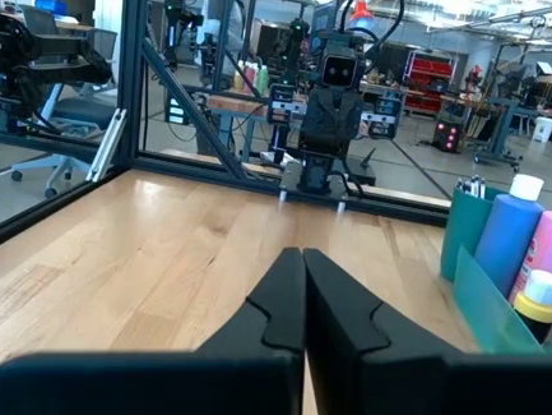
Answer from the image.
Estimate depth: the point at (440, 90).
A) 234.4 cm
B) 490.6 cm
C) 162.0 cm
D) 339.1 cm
B)
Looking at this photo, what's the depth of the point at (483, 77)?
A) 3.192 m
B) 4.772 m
B)
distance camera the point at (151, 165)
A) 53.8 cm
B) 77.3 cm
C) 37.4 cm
B)
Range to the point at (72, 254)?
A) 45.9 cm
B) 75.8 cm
A)
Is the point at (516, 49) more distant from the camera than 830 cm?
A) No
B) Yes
A)
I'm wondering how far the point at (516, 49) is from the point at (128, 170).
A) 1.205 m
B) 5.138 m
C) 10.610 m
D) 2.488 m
B)
